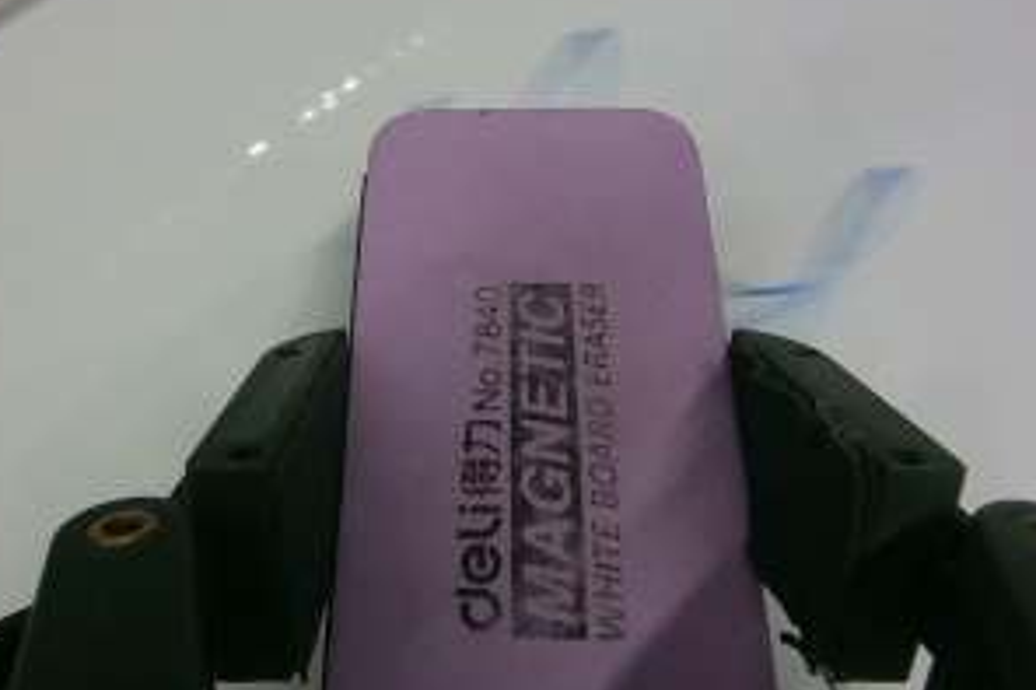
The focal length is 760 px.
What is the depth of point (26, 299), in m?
0.146
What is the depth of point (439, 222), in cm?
9.9
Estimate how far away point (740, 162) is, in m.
0.149
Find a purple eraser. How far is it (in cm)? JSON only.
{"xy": [551, 642], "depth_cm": 7.8}
